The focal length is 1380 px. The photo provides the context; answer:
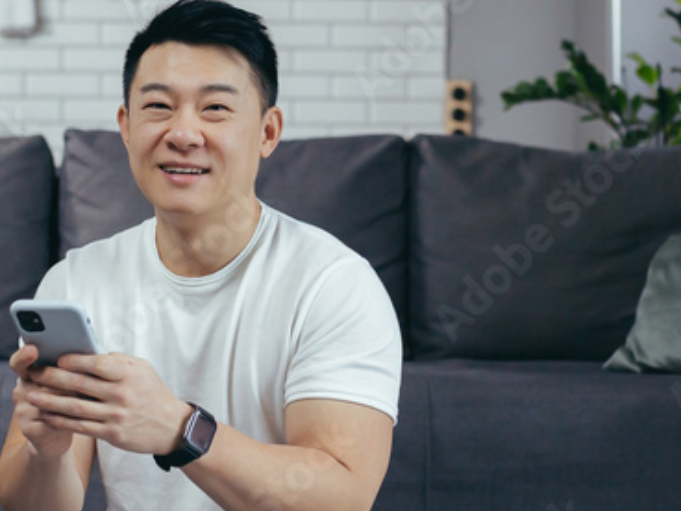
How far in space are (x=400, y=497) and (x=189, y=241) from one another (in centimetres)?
86

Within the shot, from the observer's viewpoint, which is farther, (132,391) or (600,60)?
(600,60)

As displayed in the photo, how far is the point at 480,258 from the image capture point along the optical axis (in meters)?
2.82

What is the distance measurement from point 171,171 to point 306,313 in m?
0.22

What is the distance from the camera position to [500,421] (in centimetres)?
233

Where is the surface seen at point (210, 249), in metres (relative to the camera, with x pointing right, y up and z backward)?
(-0.15, 0.01, -1.61)

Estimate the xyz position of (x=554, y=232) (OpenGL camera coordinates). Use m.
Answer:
(0.44, 0.05, -2.82)

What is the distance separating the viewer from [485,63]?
4.98 m

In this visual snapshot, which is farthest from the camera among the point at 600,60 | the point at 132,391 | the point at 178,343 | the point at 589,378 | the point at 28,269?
the point at 600,60

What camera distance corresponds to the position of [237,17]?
1.55 m

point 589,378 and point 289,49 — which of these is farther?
point 289,49

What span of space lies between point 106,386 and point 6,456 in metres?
0.31

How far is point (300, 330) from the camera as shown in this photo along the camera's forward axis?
60.7 inches

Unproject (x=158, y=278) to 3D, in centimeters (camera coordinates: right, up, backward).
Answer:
(-22, -3, -164)

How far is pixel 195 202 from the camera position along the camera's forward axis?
1530 millimetres

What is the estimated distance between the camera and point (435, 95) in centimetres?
496

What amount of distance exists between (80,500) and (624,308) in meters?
1.48

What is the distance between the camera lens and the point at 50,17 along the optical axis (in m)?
4.88

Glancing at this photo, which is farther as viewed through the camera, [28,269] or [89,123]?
[89,123]

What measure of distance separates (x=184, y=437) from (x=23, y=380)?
0.18 m

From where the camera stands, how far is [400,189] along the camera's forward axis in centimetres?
293

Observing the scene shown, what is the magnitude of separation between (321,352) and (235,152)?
244 mm

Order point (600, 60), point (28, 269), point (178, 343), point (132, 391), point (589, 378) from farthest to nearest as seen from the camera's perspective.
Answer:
point (600, 60) → point (28, 269) → point (589, 378) → point (178, 343) → point (132, 391)
